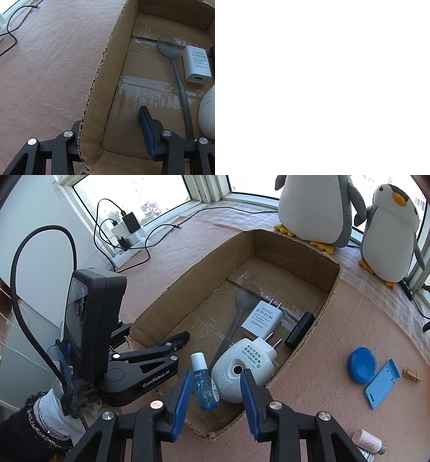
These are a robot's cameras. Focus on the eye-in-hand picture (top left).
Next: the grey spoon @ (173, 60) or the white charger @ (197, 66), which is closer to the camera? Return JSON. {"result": "white charger"}
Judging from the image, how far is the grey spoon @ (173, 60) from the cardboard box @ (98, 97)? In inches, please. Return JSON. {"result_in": 4.8}
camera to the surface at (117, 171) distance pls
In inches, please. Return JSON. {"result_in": 3.0}
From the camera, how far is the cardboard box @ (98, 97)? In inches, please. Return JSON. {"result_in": 3.6}
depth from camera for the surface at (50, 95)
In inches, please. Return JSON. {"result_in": 6.0}
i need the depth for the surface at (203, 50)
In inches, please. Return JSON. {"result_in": 5.2}
